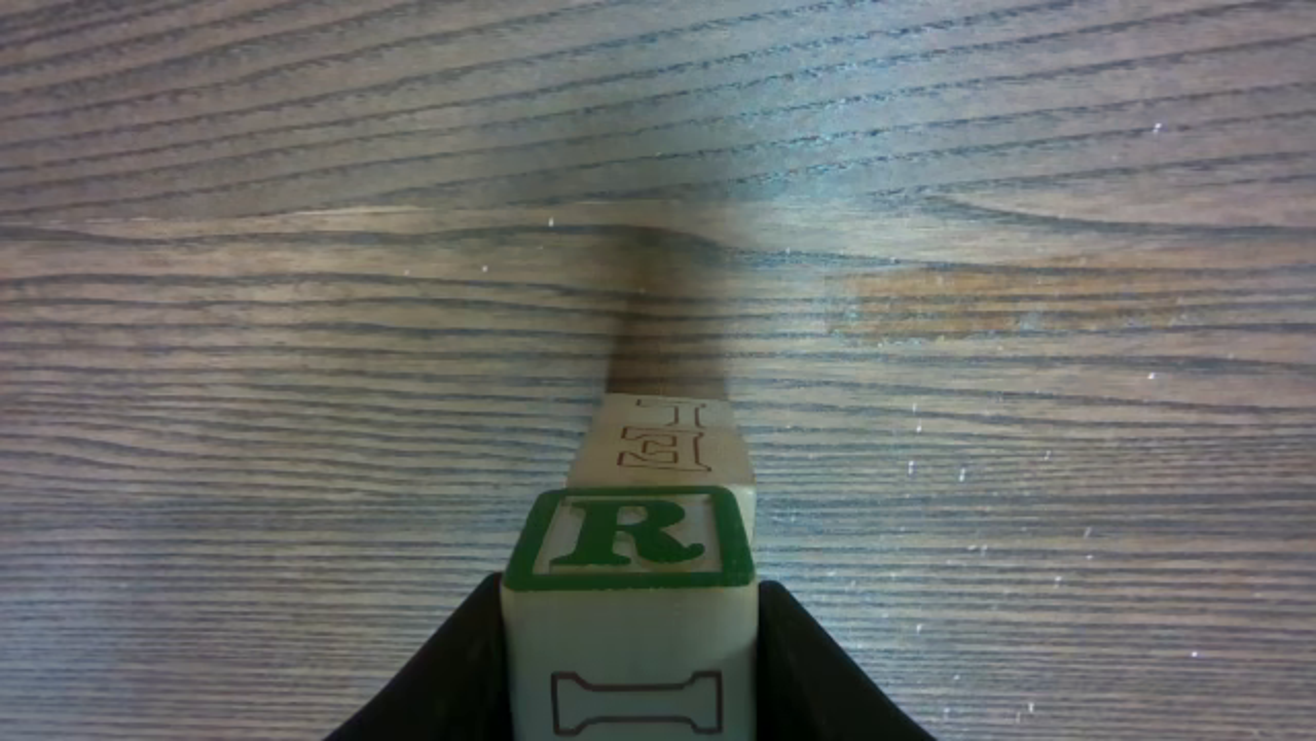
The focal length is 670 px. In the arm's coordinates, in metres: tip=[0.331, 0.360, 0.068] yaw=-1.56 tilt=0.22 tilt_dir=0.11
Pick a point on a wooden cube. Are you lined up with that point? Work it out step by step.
Wooden cube: at (665, 441)
Spot straight below the gripper: (651, 612)
Gap right in the image: about 0.001 m
Gap up in the image: about 0.014 m
Image right, in the arm's axes = (cos(yaw), sin(yaw)) = (cos(-1.56), sin(-1.56)) = (0.011, -1.000)
Image up, in the arm's axes = (-sin(yaw), cos(yaw)) = (1.000, 0.011)
Move = gap right * image right + gap up * image up = 0.001 * (0.011, -1.000) + 0.014 * (1.000, 0.011) = (0.014, -0.001) m
New position = tip + move = (0.331, 0.360) + (0.014, -0.001) = (0.345, 0.359) m
Distance to move = sqrt(0.014^2 + (-0.001)^2) = 0.014 m
Lined up (within 0.02 m)? 0.014 < 0.02, so yes
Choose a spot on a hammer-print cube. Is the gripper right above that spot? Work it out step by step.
Hammer-print cube: at (628, 579)
Spot straight below the gripper: (651, 612)
Gap right in the image: about -0.003 m
Gap up in the image: about 0.013 m
Image right, in the arm's axes = (cos(yaw), sin(yaw)) = (cos(-1.56), sin(-1.56)) = (0.011, -1.000)
Image up, in the arm's axes = (-sin(yaw), cos(yaw)) = (1.000, 0.011)
Move = gap right * image right + gap up * image up = -0.003 * (0.011, -1.000) + 0.013 * (1.000, 0.011) = (0.013, 0.003) m
New position = tip + move = (0.331, 0.360) + (0.013, 0.003) = (0.344, 0.363) m
Distance to move = sqrt(0.013^2 + 0.003^2) = 0.013 m
Lined up (within 0.02 m)? 0.013 < 0.02, so yes
